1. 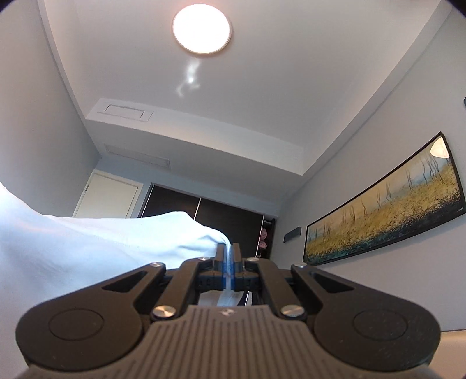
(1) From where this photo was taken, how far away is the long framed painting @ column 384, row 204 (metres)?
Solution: 1.04 metres.
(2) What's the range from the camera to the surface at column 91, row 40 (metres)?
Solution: 1.28 metres.
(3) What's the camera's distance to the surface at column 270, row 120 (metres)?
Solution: 1.92 metres.
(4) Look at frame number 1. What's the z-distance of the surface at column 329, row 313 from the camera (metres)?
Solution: 0.05 metres.
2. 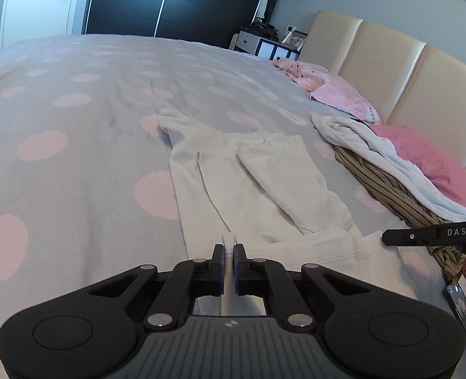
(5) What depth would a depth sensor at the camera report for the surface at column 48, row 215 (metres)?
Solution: 0.17 metres.
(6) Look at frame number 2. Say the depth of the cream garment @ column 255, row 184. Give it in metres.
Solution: 0.28 metres.
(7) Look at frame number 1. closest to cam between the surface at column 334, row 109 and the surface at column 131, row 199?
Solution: The surface at column 334, row 109.
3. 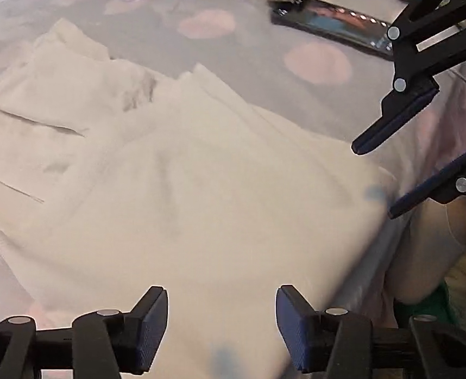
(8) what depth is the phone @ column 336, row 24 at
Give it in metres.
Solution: 0.43 metres.
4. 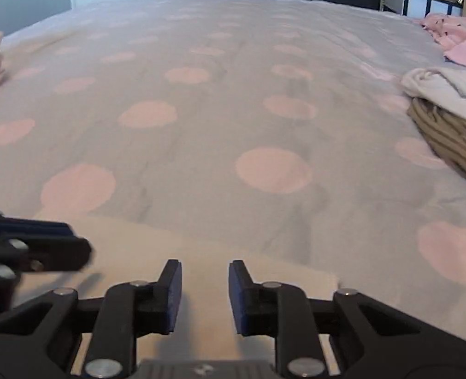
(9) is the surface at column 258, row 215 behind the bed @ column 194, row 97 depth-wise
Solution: No.
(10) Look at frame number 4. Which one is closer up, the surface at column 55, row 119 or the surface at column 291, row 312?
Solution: The surface at column 291, row 312.
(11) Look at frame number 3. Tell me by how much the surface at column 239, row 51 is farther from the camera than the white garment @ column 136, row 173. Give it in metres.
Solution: 0.10 metres.
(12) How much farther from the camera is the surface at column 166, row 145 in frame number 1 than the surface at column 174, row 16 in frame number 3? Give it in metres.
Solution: 1.89 metres.
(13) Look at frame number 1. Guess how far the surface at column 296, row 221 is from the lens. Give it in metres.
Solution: 2.34 metres.
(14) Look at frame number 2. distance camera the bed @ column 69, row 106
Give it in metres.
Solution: 0.31 metres.
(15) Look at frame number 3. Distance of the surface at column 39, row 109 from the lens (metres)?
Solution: 0.38 metres.
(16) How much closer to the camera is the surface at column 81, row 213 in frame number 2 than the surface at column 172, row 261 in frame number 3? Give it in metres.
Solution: 0.08 metres.
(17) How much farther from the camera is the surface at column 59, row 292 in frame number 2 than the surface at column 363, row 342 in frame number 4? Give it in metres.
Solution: 0.06 metres.
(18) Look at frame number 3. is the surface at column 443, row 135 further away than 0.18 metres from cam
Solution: Yes.
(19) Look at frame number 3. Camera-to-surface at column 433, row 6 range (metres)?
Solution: 0.17 metres.
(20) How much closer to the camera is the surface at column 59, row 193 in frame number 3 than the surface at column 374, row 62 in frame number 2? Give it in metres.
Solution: 0.70 metres.
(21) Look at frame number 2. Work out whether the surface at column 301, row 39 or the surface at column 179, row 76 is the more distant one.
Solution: The surface at column 301, row 39.
